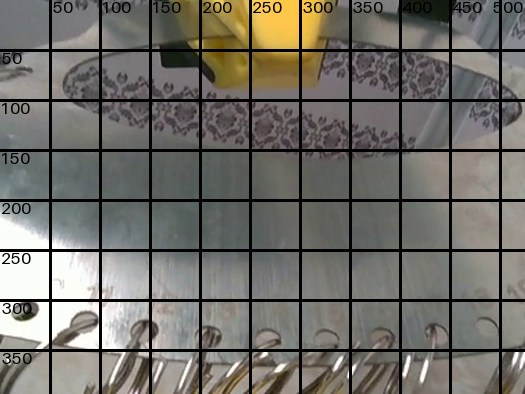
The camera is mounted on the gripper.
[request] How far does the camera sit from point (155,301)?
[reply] Looks like 86 mm.
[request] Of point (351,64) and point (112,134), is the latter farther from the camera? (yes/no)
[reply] No.
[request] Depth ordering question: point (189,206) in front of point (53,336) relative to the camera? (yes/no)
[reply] No.
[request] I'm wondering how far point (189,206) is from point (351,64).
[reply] Approximately 740 mm.
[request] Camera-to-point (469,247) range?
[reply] Approximately 99 mm.
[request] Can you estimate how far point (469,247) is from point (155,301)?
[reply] 58 mm
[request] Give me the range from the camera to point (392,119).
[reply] Its depth is about 875 mm.
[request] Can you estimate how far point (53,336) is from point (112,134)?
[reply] ~48 mm
